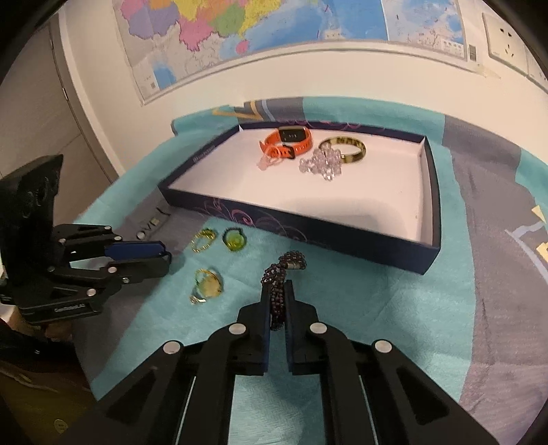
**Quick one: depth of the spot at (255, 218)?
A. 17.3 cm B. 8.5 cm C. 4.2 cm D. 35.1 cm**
A

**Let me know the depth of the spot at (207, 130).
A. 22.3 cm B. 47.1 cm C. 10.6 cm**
B

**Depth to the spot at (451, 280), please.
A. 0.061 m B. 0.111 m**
B

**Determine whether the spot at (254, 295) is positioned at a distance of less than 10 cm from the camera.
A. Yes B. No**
B

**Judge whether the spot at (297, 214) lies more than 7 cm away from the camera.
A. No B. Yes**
B

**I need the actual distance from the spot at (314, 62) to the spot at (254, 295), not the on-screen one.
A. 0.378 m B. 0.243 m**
A

